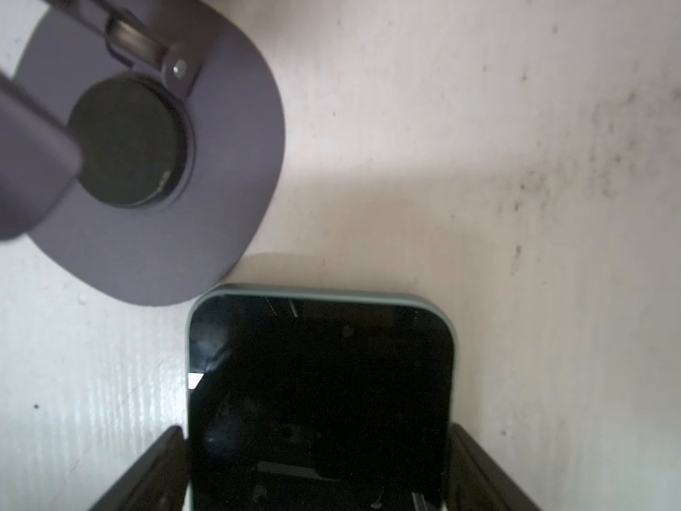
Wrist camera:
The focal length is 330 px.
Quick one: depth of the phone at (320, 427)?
3.7 inches
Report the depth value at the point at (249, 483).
3.8 inches
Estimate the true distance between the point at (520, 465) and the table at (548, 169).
3.2 inches
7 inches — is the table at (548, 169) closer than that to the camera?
yes
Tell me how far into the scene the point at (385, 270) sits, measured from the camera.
3.9 inches
